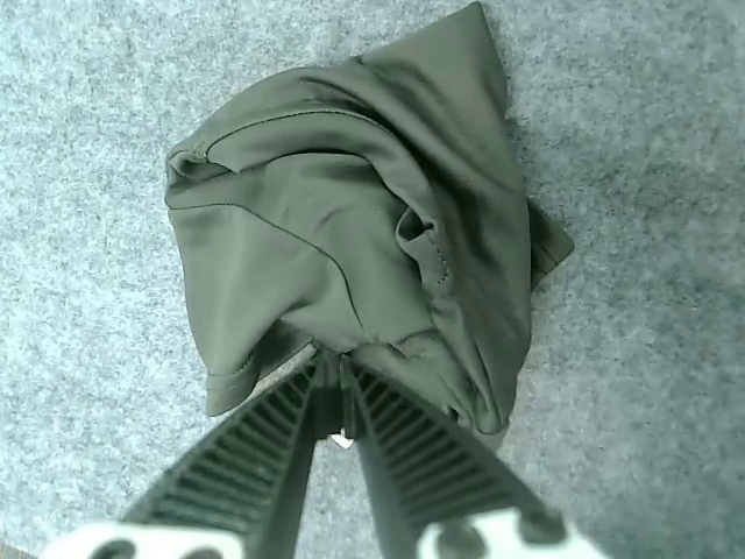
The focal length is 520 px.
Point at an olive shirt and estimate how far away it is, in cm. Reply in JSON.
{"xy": [353, 214], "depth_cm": 20.6}
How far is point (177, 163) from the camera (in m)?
0.231
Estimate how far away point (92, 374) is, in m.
0.276
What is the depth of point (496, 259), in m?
0.208
